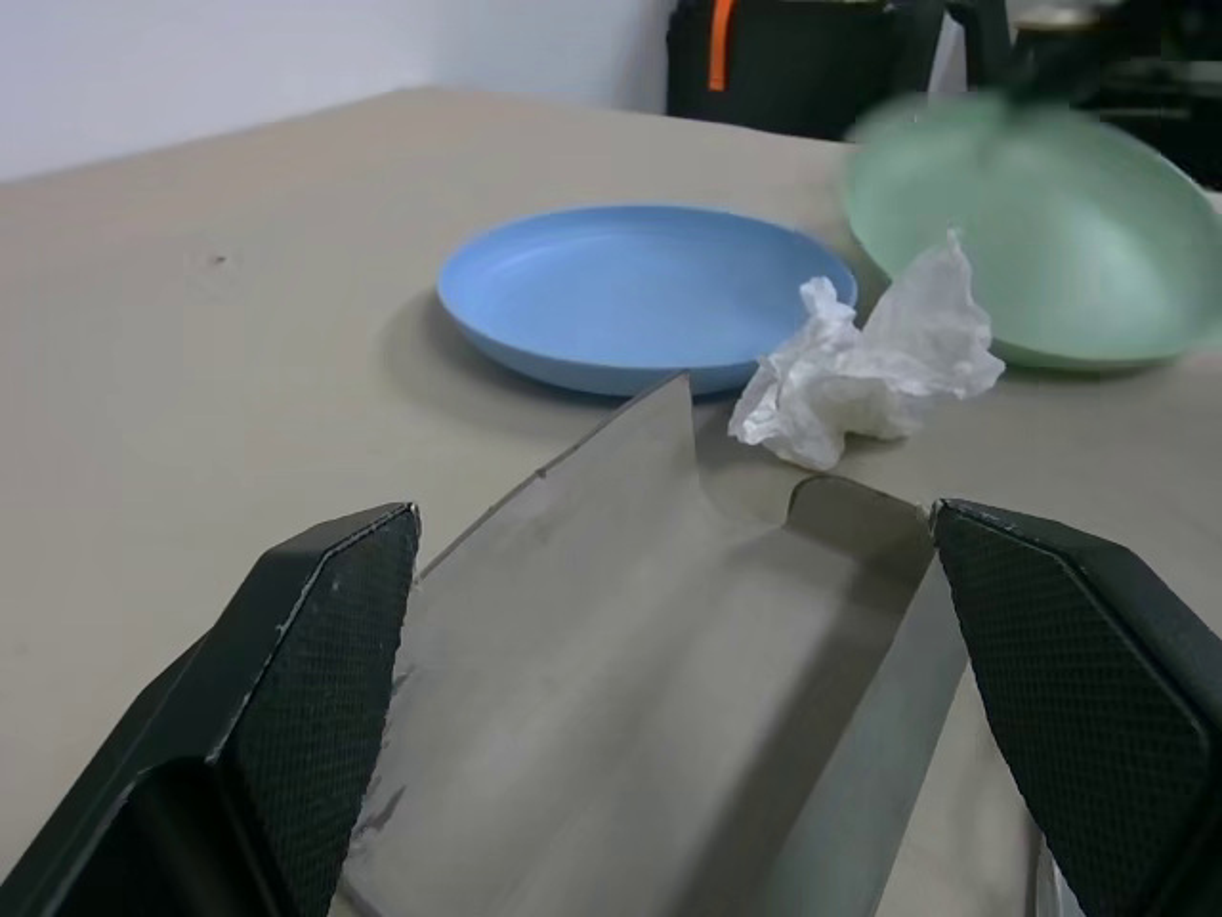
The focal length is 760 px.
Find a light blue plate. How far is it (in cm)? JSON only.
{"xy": [600, 300], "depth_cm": 36.5}
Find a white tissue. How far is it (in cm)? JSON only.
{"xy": [837, 381], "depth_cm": 24.5}
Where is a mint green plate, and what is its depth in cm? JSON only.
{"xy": [1093, 239], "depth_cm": 37.7}
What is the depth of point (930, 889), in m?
0.15
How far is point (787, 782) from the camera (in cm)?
17.0
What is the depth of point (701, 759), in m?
0.17
